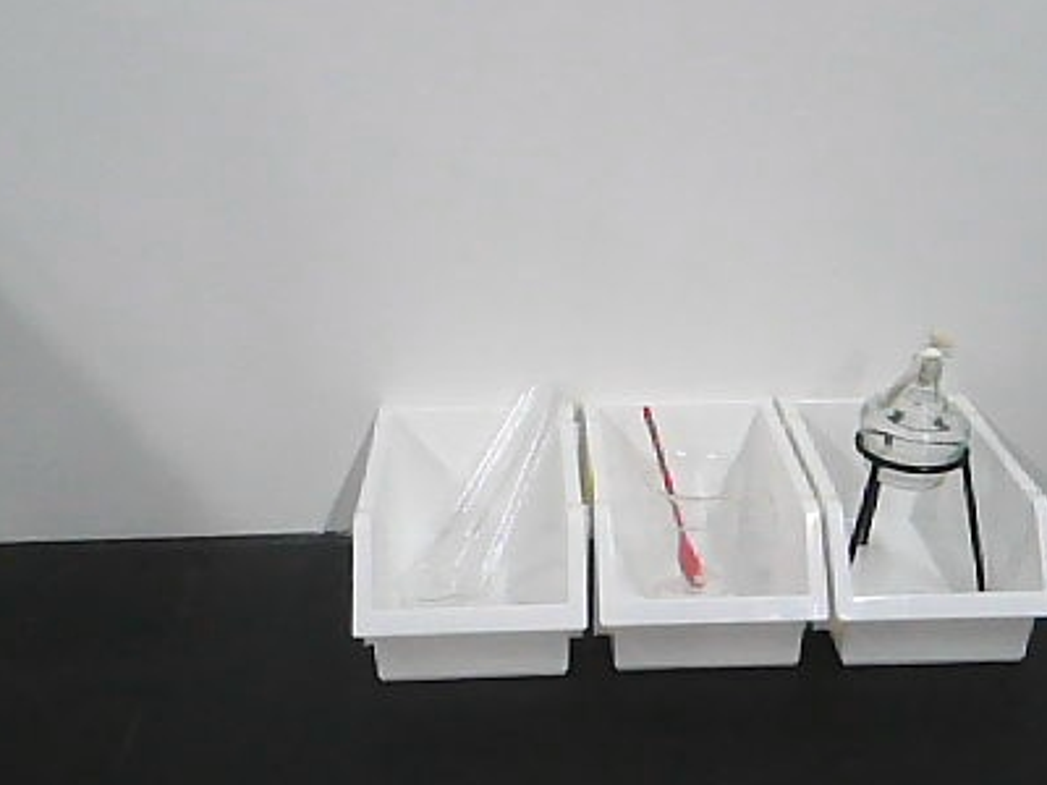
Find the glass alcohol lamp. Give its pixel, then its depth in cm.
(917, 406), 90.4 cm
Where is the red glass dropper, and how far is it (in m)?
(689, 558), 0.985 m
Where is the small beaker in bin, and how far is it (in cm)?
(702, 524), 101.3 cm
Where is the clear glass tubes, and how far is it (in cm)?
(461, 553), 99.7 cm
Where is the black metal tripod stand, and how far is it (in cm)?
(872, 469), 103.6 cm
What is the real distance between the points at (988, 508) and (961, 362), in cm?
14.3
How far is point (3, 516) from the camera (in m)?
1.05
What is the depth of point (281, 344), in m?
0.99
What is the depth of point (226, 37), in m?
0.91
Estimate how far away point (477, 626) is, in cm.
85.2
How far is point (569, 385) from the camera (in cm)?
102.9
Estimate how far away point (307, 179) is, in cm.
94.8
